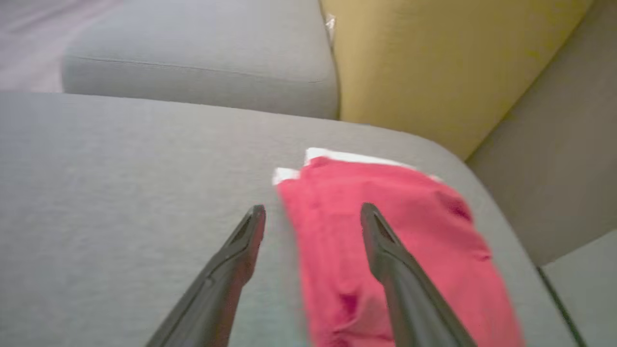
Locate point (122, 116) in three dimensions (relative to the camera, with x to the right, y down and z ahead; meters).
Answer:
(-0.210, -0.086, 0.261)

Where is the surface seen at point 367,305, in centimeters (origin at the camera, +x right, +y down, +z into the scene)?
(3.0, 5.8, 12.0)

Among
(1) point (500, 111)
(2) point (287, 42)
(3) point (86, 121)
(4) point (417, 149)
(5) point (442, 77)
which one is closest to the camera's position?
(3) point (86, 121)

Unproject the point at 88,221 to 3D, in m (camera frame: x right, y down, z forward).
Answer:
(-0.160, 0.021, 0.167)

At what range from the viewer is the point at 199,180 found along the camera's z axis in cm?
21.1

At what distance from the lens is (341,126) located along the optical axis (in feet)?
1.095

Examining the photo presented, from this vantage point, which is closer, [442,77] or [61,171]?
[61,171]

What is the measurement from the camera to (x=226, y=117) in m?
0.293

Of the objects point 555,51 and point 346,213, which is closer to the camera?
point 346,213

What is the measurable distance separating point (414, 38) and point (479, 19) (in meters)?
0.087

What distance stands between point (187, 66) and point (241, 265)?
1.596 feet

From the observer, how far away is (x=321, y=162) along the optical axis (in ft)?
0.620

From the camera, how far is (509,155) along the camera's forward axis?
1.544 ft

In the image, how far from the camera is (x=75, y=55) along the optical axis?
421 millimetres

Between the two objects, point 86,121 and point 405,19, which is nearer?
point 86,121

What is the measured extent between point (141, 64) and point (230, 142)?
33.4cm

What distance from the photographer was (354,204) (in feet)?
0.523

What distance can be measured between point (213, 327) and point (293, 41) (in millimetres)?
639

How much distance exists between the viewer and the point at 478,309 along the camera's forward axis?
148 mm

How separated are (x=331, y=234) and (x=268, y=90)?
401 mm

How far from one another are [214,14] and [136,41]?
0.704ft

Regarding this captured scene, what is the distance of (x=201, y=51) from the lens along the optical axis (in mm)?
453

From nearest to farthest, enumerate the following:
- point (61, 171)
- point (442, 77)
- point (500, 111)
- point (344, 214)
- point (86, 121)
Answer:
point (344, 214), point (61, 171), point (86, 121), point (442, 77), point (500, 111)
